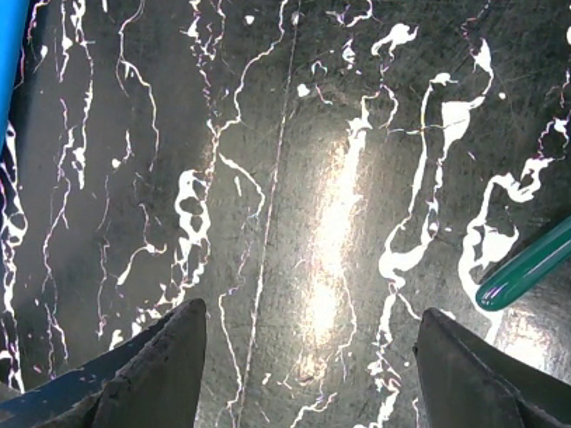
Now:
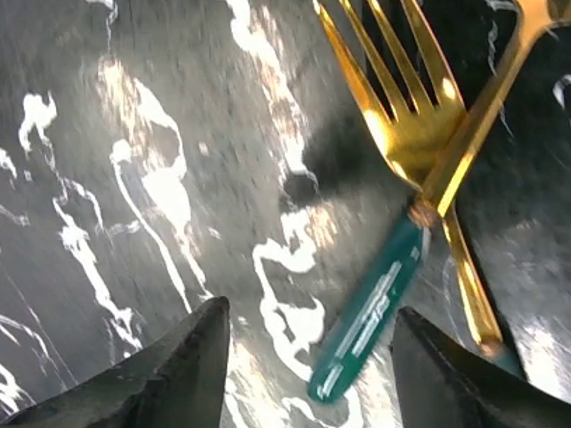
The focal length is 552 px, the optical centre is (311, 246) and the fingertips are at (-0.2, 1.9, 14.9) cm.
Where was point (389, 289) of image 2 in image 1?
out of view
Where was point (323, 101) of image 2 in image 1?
out of view
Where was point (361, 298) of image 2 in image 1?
[551, 237]
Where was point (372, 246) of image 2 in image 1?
out of view
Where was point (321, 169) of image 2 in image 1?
out of view
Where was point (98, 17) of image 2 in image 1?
out of view
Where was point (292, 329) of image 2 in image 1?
[483, 247]
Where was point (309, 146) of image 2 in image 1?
out of view
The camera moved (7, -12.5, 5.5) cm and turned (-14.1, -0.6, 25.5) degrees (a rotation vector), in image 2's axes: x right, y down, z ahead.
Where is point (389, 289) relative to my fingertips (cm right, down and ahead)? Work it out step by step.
In image 1: out of view, so can't triangulate
Estimated depth ≈ 16.2 cm
Right of the camera = (x - centre x) · depth / focal length = (389 - 311) · 16.2 / 552 = 2.3 cm
Down from the camera = (y - centre y) · depth / focal length = (289 - 246) · 16.2 / 552 = 1.3 cm
Offset = (right, down, depth) - fingertips = (2.3, 1.3, 16.2) - (-0.2, 1.9, 14.9) = (2.5, -0.6, 1.3) cm
Between the fingers? maybe
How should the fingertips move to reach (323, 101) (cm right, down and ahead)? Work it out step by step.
In image 1: out of view, so can't triangulate
Estimated depth ≈ 14.4 cm
Right of the camera = (x - centre x) · depth / focal length = (323 - 311) · 14.4 / 552 = 0.3 cm
Down from the camera = (y - centre y) · depth / focal length = (101 - 246) · 14.4 / 552 = -3.8 cm
Offset = (right, down, depth) - fingertips = (0.3, -3.8, 14.4) - (-0.2, 1.9, 14.9) = (0.5, -5.7, -0.5) cm
Between the fingers? no
